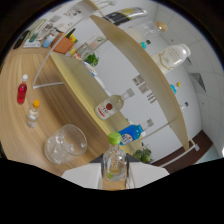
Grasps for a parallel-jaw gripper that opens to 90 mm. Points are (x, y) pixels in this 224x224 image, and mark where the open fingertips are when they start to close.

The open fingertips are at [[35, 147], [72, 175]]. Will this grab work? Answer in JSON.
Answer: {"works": false, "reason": "misses"}

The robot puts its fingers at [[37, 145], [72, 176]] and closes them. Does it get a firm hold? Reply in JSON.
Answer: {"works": false, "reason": "misses"}

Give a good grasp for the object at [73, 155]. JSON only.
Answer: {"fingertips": [[55, 126], [79, 160]]}

